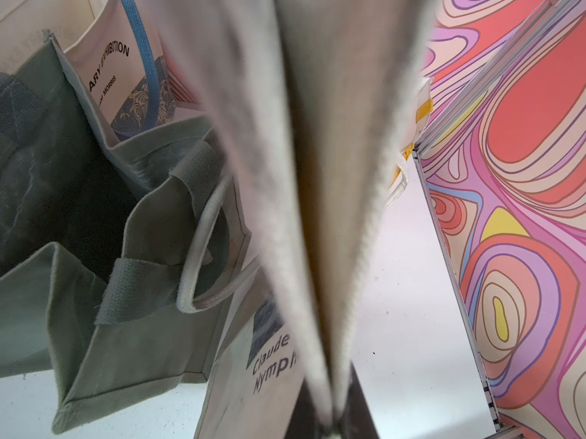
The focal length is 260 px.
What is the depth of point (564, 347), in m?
0.502
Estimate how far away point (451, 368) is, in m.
0.574
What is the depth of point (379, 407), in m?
0.484
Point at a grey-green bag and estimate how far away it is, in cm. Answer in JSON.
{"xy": [46, 203], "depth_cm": 24.6}
